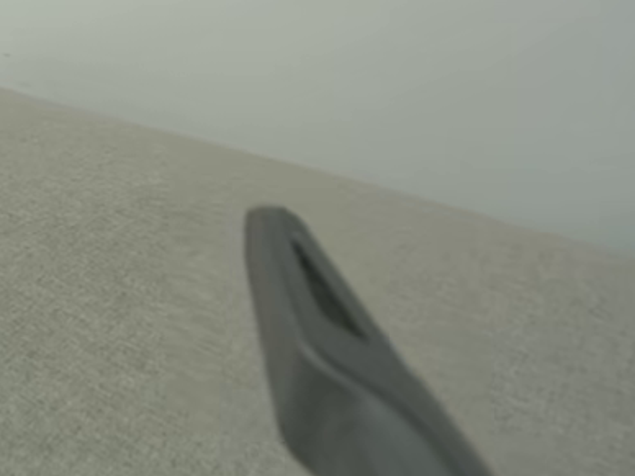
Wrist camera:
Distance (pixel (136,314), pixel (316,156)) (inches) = 15.0
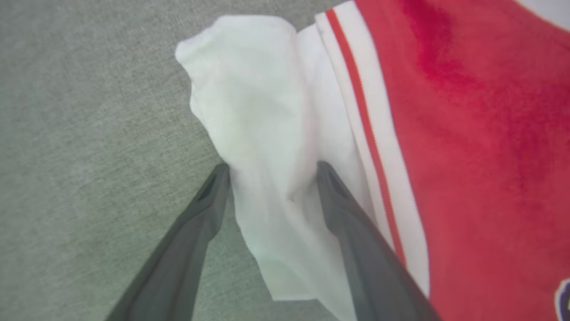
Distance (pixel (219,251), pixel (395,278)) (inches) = 3.0
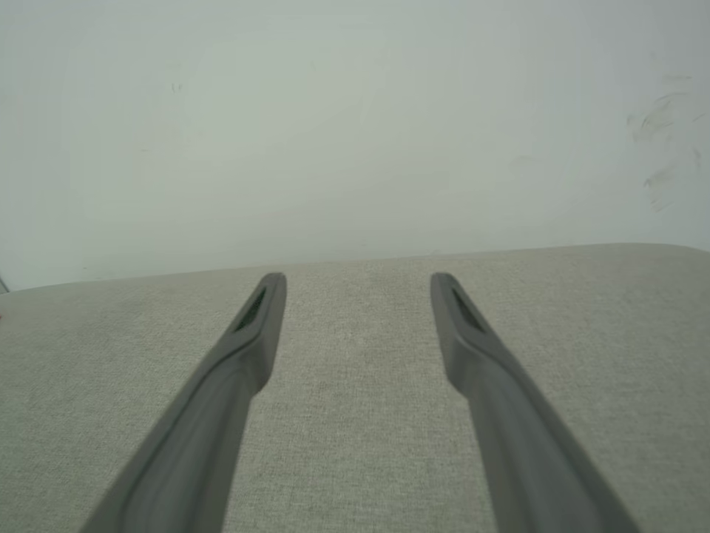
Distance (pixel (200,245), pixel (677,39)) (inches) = 33.2
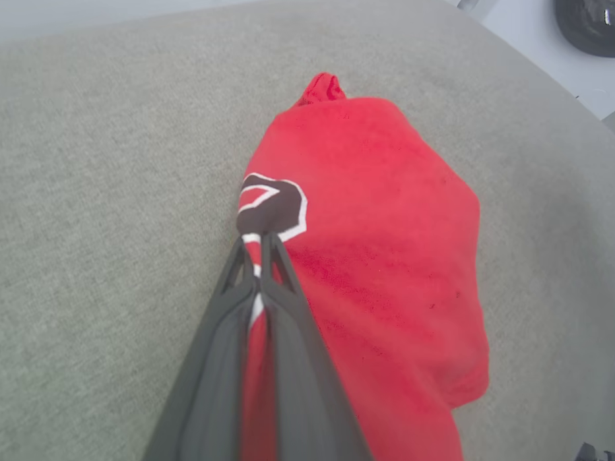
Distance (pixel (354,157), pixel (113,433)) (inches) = 7.1
